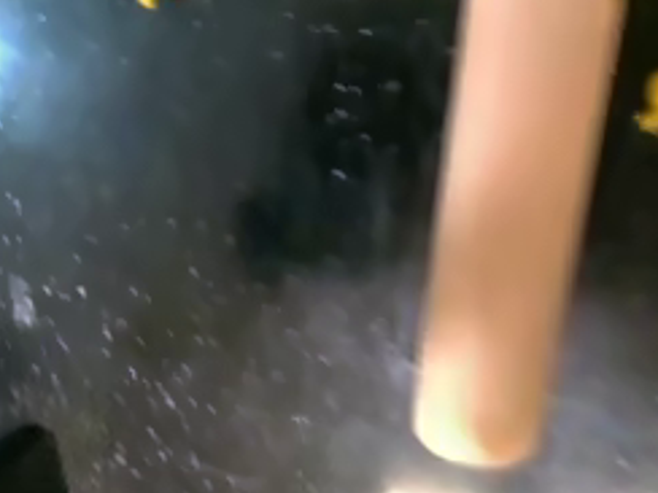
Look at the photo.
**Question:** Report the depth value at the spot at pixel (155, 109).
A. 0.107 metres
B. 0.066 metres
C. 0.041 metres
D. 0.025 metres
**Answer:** A.

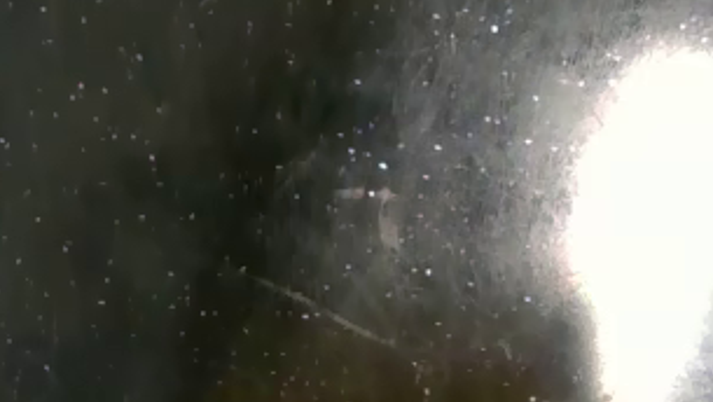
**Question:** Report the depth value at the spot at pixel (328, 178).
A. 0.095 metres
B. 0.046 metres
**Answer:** A.

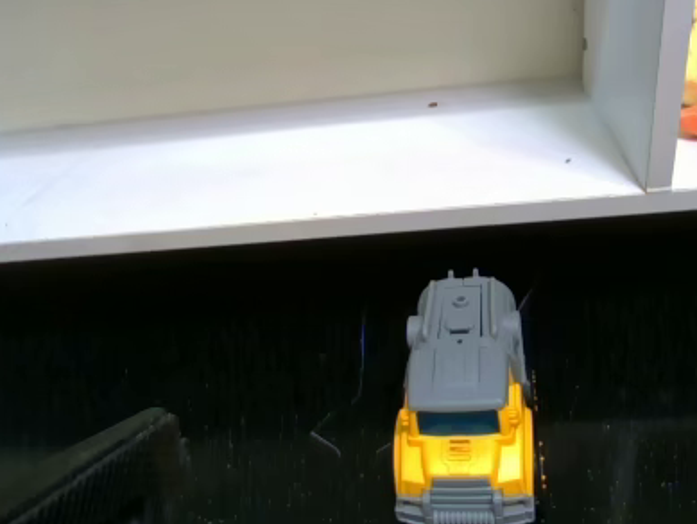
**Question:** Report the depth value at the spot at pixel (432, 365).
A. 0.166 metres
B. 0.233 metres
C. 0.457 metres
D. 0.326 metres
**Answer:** B.

